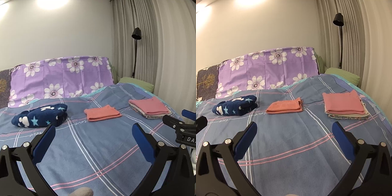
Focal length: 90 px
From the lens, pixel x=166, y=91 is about 34 inches away.
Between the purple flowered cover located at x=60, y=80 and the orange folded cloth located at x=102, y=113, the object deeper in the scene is the purple flowered cover.
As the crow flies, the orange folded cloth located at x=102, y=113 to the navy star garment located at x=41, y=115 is 14 inches.
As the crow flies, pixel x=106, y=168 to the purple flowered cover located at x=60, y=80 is 42 inches.
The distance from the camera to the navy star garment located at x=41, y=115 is 16 inches.
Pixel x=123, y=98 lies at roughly 33 inches from the camera.
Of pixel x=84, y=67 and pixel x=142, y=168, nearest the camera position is pixel x=142, y=168.
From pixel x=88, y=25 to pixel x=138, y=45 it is 36 inches.
